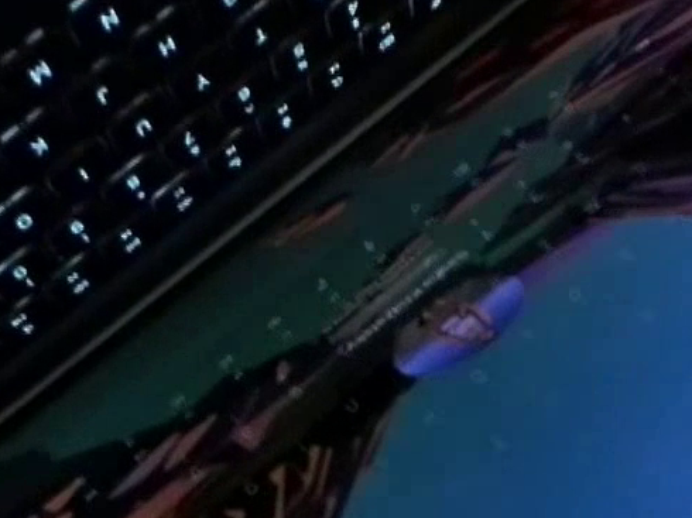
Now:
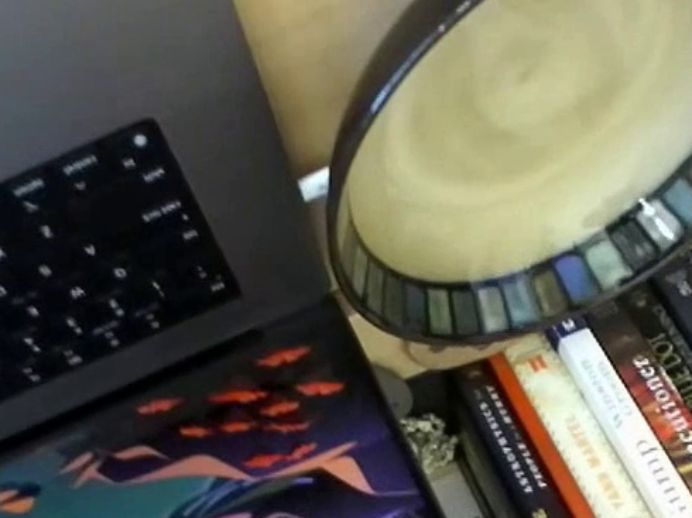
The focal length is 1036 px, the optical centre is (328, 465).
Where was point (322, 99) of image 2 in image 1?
out of view
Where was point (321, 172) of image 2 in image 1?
out of view
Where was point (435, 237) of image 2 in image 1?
out of view
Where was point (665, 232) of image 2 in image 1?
out of view
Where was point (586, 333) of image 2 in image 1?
out of view
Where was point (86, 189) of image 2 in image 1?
out of view
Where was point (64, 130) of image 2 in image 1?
out of view
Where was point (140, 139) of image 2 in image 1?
out of view
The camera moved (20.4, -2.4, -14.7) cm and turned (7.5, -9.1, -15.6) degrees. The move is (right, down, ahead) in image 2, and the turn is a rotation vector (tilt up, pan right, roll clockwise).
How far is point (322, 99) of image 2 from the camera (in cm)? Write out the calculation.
Same point in image 1: out of view, so can't triangulate
Depth ≈ 38.8 cm
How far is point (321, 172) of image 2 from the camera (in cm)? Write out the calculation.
Same point in image 1: out of view, so can't triangulate
Depth ≈ 41.6 cm
